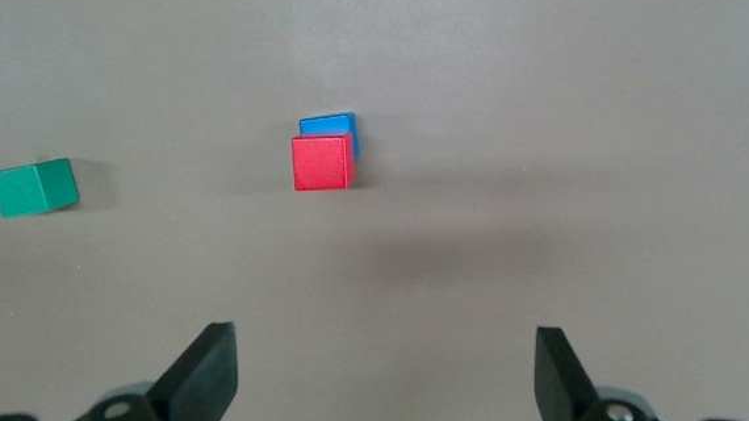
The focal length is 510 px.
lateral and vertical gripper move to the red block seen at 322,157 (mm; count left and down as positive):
(+78, -20)
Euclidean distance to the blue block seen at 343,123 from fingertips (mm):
367
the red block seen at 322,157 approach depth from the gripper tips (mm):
303
